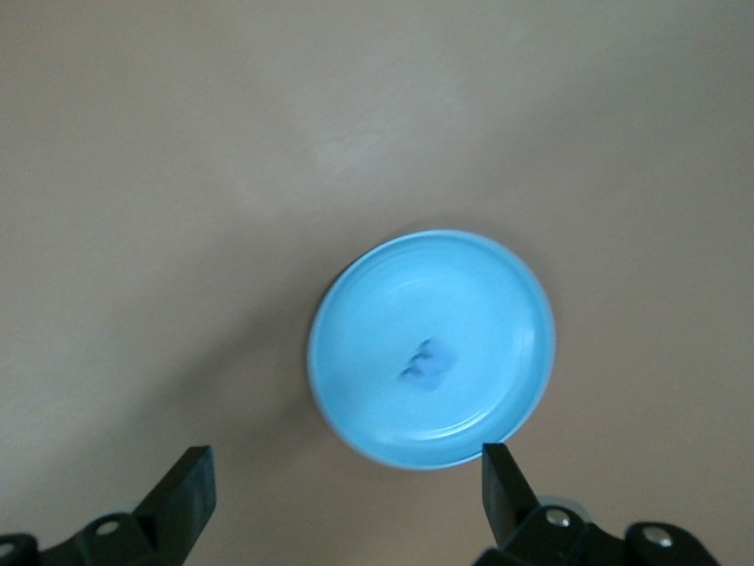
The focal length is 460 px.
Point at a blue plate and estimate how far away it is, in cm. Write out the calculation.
Position in the image: (432, 336)
Endpoints: (323, 412), (538, 285)
Span in pixels = sqrt((538 - 323)^2 + (412 - 285)^2) = 250 px
Actual span: about 19.9 cm
Depth = focal length * actual span / span in pixels = 460 * 19.9 / 250 = 36.6 cm
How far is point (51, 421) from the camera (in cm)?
35.9
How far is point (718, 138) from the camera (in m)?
0.393
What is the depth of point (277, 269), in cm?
36.4
